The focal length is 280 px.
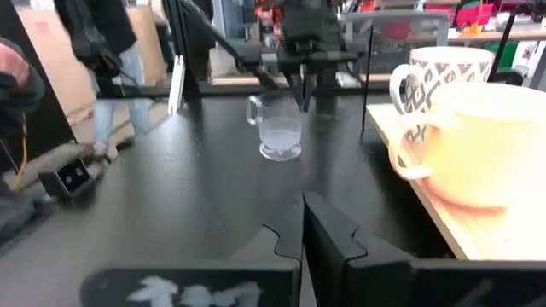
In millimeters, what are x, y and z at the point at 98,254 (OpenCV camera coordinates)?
(-179, 102, 281)

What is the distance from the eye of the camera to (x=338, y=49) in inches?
14.72

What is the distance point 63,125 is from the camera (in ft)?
8.484

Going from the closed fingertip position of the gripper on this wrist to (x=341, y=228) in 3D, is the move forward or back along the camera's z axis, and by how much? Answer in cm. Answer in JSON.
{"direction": "back", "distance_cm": 3.7}

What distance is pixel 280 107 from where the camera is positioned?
0.397 m

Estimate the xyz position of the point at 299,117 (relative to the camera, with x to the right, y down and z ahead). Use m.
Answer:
(0.039, -0.058, 0.423)

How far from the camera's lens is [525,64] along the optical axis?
10.748 feet

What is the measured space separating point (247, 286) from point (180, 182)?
38.1cm

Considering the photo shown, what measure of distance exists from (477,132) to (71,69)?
11.991ft

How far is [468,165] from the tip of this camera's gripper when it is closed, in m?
0.182

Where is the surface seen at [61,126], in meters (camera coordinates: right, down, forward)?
(-1.985, -0.266, 2.564)

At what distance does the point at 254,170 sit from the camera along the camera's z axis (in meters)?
0.409

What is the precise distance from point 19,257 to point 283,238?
34.9 cm

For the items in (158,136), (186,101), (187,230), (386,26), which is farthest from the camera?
(386,26)

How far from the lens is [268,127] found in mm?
415

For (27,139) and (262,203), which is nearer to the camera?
(262,203)

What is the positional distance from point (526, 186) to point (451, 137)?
7.3 centimetres

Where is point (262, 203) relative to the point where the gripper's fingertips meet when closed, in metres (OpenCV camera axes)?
(-0.025, 0.042, 0.237)

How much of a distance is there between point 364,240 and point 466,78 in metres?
0.300

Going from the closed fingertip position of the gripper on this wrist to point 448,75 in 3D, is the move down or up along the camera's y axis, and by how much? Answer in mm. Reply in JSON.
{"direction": "up", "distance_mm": 102}

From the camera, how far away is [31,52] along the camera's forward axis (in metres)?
2.252

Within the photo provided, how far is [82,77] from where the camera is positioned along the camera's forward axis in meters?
3.035

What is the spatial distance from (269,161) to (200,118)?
0.246 meters

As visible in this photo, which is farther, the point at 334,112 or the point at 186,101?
the point at 186,101

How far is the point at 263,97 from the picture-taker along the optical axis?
41.8cm

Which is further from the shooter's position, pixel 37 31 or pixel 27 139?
pixel 37 31

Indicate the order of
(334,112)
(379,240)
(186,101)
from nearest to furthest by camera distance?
1. (379,240)
2. (334,112)
3. (186,101)
